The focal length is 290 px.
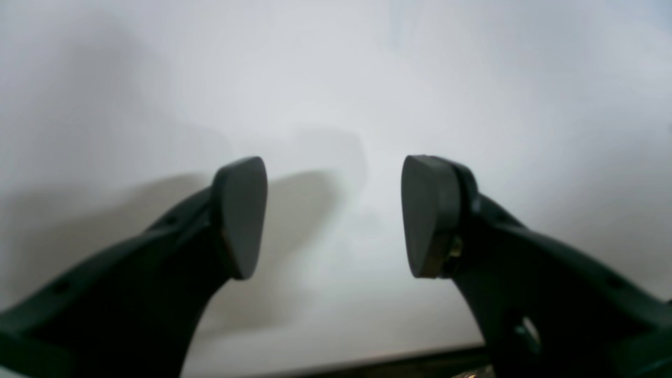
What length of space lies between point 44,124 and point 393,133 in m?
0.23

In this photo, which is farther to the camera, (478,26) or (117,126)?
(117,126)

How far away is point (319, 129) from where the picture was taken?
0.15 meters

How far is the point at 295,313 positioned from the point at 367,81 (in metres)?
0.14

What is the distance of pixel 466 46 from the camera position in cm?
13.1

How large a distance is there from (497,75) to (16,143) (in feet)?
1.01

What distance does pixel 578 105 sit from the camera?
0.13m

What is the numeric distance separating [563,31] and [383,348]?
18.8cm

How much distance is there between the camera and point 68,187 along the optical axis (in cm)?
19.6

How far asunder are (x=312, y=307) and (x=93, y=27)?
0.697 ft

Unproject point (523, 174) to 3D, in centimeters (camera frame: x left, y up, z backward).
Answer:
(-8.8, 0.9, -13.8)

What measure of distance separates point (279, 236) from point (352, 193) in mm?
53

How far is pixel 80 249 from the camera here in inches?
8.14

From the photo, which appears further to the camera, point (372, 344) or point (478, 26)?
point (372, 344)

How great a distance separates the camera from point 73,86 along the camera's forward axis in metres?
0.18

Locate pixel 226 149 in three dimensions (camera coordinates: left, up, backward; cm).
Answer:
(6.8, 2.5, -16.7)

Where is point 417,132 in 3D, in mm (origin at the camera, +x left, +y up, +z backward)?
(-38, 30, -144)

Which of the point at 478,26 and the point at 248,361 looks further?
the point at 248,361

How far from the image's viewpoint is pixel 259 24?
0.15 m

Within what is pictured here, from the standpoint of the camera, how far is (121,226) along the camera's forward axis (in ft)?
0.64

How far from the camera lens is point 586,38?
120 mm
